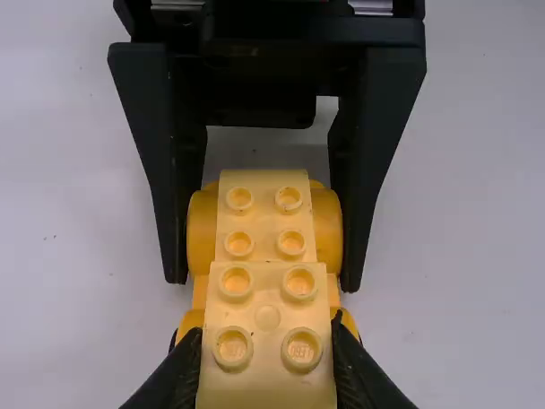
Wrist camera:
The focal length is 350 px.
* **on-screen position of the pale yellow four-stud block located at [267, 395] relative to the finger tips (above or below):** below
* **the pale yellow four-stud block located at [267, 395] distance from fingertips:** 1.5 cm
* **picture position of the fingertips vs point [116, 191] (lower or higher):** lower
